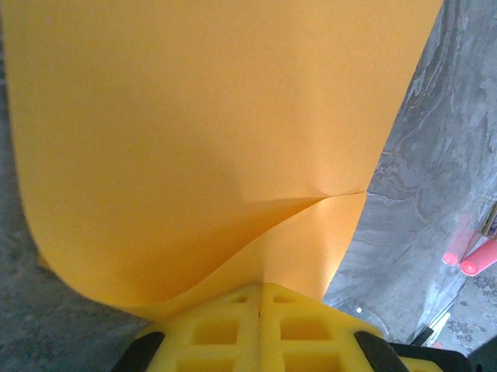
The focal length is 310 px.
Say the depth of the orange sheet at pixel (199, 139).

The camera is 5.8 centimeters from the orange sheet.

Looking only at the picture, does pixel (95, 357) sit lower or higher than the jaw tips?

In the picture, pixel (95, 357) appears lower than the jaw tips.

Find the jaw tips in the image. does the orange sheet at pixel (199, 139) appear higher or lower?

The orange sheet at pixel (199, 139) is higher in the image.

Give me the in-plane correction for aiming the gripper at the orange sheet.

Shift 1.1 centimeters to the left and 5.5 centimeters up.

